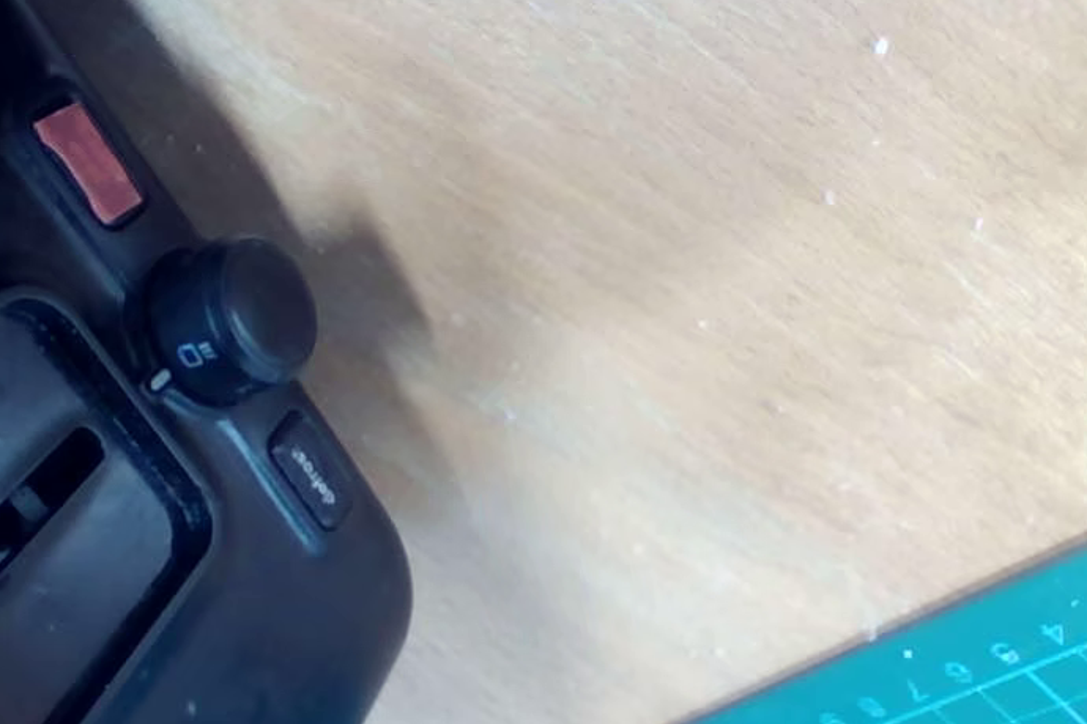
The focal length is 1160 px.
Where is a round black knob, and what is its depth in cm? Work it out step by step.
Pixel: (230, 312)
Opposite edges: (153, 346), (310, 294)
Apparent size = √((310 − 153)² + (346 − 294)²) = 165 px
True size ≈ 3.9 cm
Distance from the camera = focal length × true size ÷ apparent size = 1160 × 3.9 ÷ 165 = 27.4 cm
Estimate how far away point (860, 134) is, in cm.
25.4
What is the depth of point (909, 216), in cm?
26.0
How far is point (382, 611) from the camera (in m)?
0.313
